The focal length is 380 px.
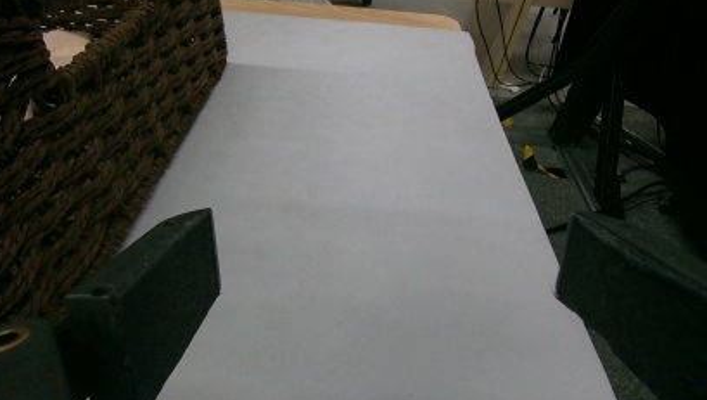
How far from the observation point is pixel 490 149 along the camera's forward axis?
25.8 cm

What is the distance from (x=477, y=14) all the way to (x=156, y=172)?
1415 millimetres

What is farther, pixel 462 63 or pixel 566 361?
pixel 462 63

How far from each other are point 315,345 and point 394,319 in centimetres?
3.7

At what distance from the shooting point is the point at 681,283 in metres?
0.060

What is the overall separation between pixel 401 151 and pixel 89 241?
17.9 cm

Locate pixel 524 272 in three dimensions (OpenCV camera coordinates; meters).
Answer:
(0.086, 0.037, 0.189)

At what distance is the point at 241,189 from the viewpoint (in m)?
0.217

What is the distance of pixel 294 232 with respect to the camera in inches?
7.81

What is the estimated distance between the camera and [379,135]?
10.29 inches

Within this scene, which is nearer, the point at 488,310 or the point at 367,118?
the point at 488,310

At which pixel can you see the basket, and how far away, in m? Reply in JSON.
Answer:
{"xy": [92, 137], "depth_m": 0.164}

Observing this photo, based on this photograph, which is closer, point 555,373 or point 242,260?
point 555,373

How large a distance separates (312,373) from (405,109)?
20.2 centimetres

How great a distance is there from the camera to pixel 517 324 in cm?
16.9

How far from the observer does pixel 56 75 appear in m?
0.140

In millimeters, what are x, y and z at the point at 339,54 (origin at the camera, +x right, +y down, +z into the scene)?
(-13, -133, 343)

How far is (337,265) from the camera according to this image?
0.186 m
